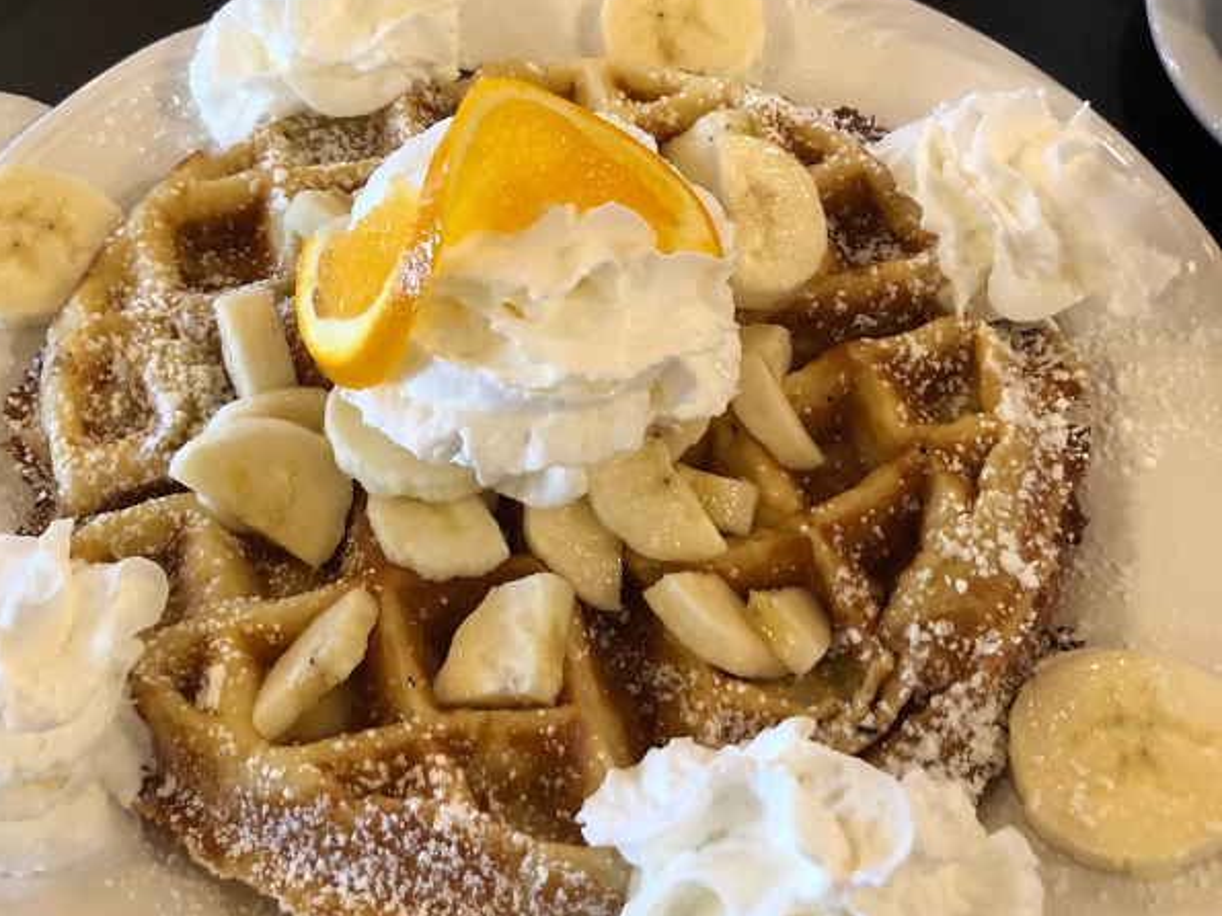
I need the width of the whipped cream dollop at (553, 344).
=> ~64 mm
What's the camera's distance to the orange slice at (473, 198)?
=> ~291 mm
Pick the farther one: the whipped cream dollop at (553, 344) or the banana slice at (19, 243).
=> the banana slice
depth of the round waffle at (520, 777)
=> ~307 mm
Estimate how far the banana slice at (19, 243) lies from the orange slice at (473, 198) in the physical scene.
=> ~125 mm
